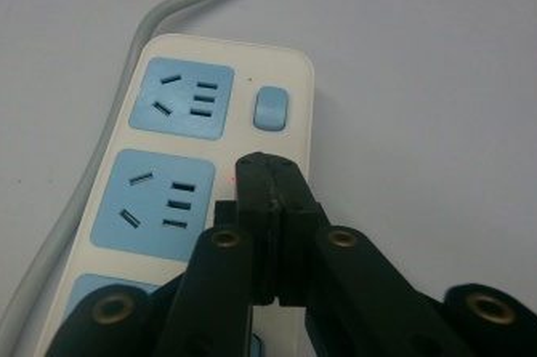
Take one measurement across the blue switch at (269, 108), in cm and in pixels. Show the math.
True span ≈ 1.1 cm
Edges: (255, 108), (287, 108)
Span in pixels = 287 − 255 = 32 px
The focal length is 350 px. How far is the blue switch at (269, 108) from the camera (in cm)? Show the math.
Depth = focal length × true span / span in pixels = 350 × 1.1 / 32 = 12.0 cm
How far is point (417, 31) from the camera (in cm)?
18.4
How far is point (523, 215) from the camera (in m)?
0.14
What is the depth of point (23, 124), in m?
0.16
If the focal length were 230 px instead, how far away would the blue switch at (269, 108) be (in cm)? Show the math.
Depth = focal length × true span / span in pixels = 230 × 1.1 / 32 = 7.9 cm
